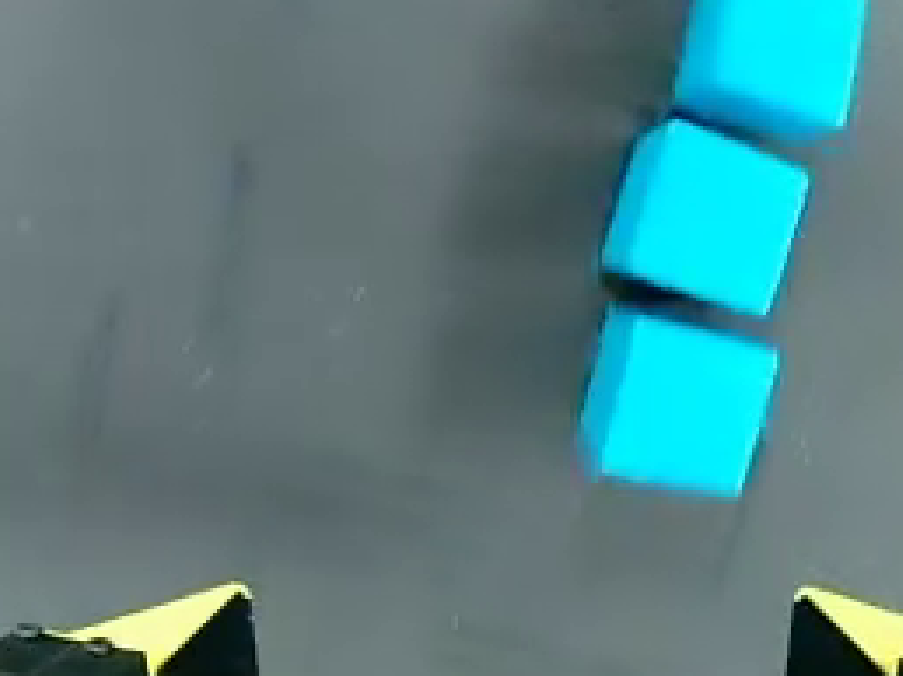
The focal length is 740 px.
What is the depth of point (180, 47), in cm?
15.2
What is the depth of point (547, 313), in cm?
16.5
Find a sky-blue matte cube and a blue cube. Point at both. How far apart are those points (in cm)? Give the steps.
Sky-blue matte cube: pixel (708, 211), depth ≈ 13.4 cm
Blue cube: pixel (677, 404), depth ≈ 13.9 cm
Difference in the image plane ≈ 3.7 cm
Depth difference = 13.9 - 13.4 = 0.5 cm
Distance = √(difference in the image plane² + depth difference²) = √(3.7² + 0.5²) = 3.7 cm
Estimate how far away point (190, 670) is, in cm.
8.5
